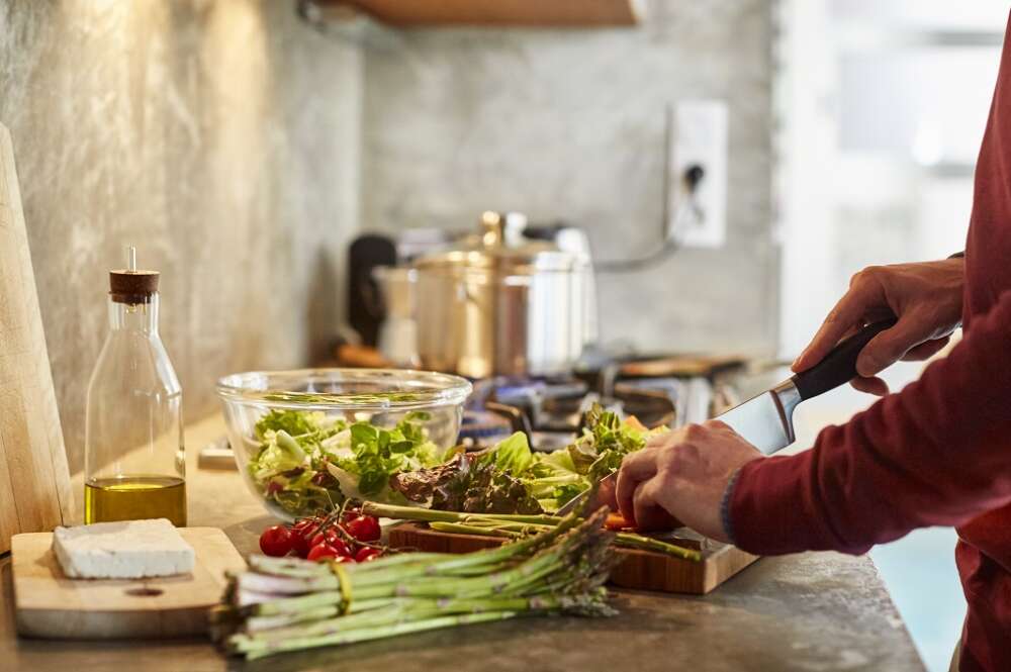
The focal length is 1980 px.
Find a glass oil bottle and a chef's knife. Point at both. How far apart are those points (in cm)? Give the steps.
Glass oil bottle: at (134, 412), depth ≈ 163.6 cm
Chef's knife: at (783, 401), depth ≈ 158.7 cm
Offset across the image ≈ 52.8 cm
Depth offset = 163.6 - 158.7 = 4.9 cm
Distance = sqrt(offset across the image^2 + depth offset^2) = sqrt(52.8^2 + 4.9^2) = 53.0 cm
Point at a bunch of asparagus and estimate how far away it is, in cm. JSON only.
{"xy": [415, 591], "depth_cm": 139.6}
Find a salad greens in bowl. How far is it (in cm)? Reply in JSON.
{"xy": [339, 432], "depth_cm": 171.6}
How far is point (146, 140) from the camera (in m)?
2.134
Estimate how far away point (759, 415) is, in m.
1.581
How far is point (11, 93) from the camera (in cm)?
175.8
